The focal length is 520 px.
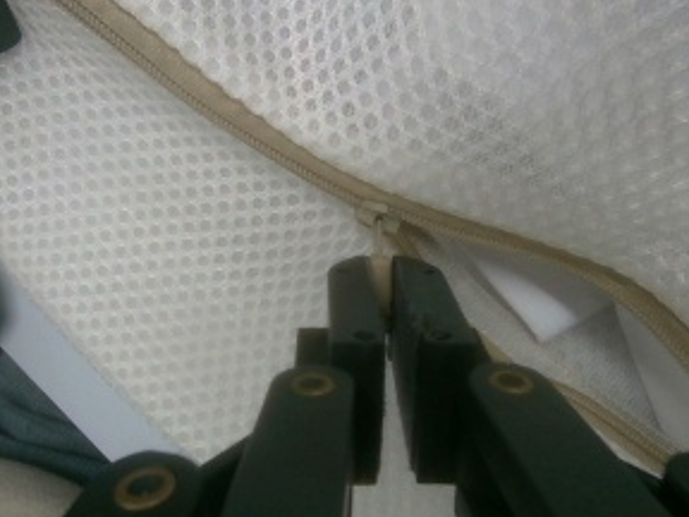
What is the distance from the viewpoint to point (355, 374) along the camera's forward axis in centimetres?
7.5

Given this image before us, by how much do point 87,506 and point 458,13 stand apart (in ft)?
0.334

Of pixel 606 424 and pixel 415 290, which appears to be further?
pixel 606 424

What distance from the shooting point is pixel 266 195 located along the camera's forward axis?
0.378ft

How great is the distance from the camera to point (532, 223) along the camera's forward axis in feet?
0.384

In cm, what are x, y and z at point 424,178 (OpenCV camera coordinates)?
(1.5, -1.5, 9.7)

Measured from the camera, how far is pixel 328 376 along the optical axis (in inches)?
2.69

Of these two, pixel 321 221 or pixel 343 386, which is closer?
pixel 343 386

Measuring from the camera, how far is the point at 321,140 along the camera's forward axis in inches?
3.95

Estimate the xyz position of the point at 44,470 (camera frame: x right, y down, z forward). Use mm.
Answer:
(-159, 112, 268)

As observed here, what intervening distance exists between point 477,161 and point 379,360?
5.6 cm

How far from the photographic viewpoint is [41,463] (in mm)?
272

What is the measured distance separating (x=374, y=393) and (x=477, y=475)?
0.017 m

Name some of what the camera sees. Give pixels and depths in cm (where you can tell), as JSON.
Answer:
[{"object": "zipper", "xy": [221, 120]}, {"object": "slider", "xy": [376, 216], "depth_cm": 10.5}]

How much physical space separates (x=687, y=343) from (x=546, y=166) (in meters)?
0.043

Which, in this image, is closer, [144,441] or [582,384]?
[582,384]

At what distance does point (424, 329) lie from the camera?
7.5cm

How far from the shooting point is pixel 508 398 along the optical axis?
0.064 metres
